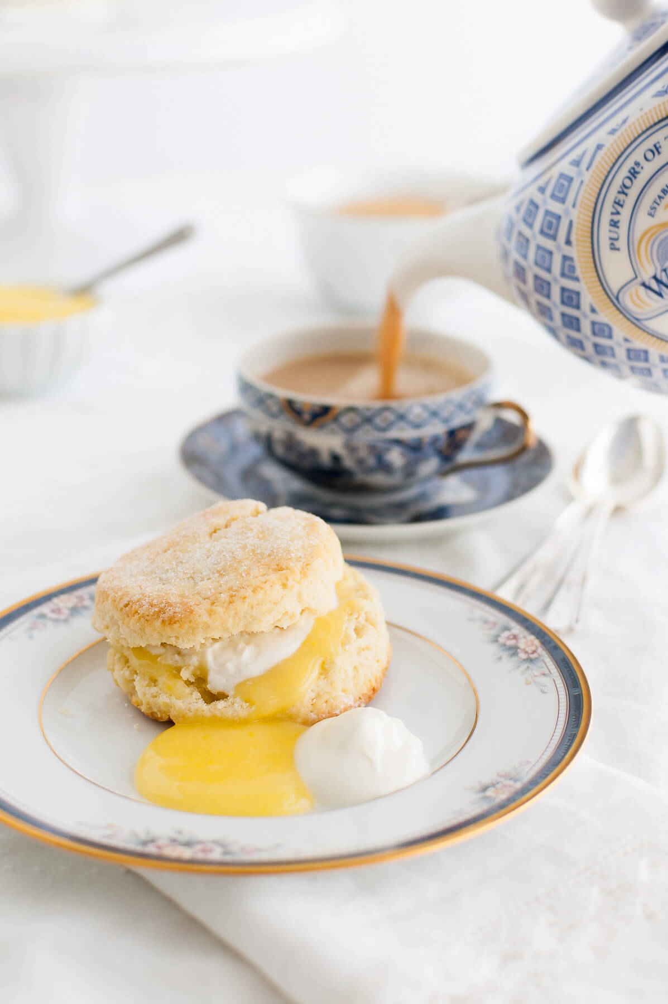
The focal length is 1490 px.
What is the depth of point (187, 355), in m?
0.751
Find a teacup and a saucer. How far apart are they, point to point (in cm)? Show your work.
Teacup: pixel (371, 424), depth ≈ 53.8 cm
Saucer: pixel (368, 510), depth ≈ 55.5 cm
Difference across the image ≈ 3.1 cm
Depth difference = 55.5 - 53.8 = 1.7 cm
Distance = sqrt(difference across the image^2 + depth difference^2) = sqrt(3.1^2 + 1.7^2) = 3.5 cm
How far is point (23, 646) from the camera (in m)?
0.443
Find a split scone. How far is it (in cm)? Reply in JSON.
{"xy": [243, 619], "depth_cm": 41.1}
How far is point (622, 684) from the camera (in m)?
0.460
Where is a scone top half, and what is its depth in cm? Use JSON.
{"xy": [221, 577], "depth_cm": 42.1}
